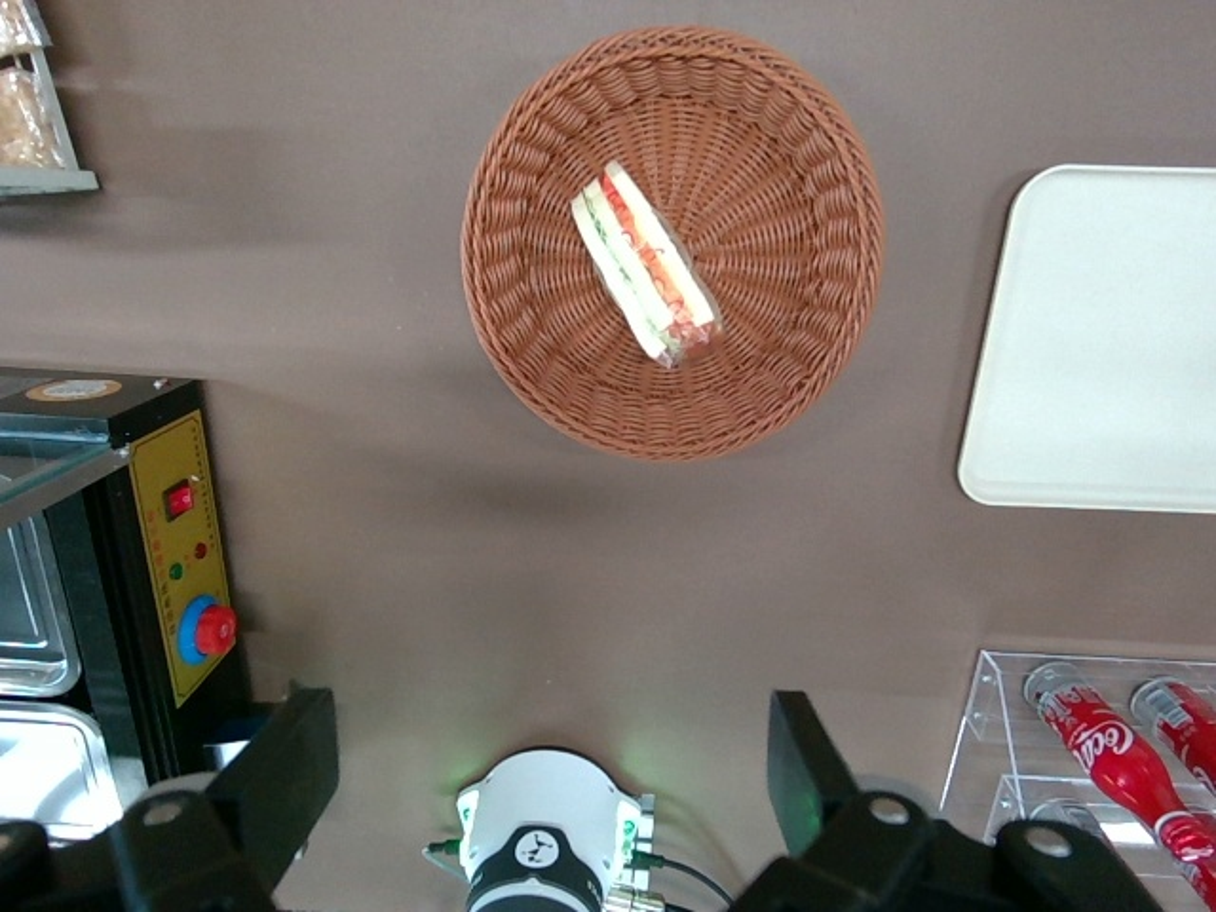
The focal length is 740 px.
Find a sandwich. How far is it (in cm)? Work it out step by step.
Pixel: (645, 268)
Opposite edges: (605, 287), (676, 242)
Apparent size = sqrt((676 - 605)**2 + (287 - 242)**2) = 84 px
Actual size ~ 5.4 cm
Depth = focal length * actual size / apparent size = 740 * 5.4 / 84 = 47.6 cm
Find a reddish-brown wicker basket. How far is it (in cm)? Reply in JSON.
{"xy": [550, 380], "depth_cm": 56.6}
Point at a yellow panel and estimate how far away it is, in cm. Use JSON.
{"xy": [179, 551], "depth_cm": 59.0}
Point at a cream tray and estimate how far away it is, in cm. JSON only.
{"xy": [1104, 344], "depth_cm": 57.3}
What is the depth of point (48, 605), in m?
0.540
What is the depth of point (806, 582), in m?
0.661
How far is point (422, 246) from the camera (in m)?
0.570
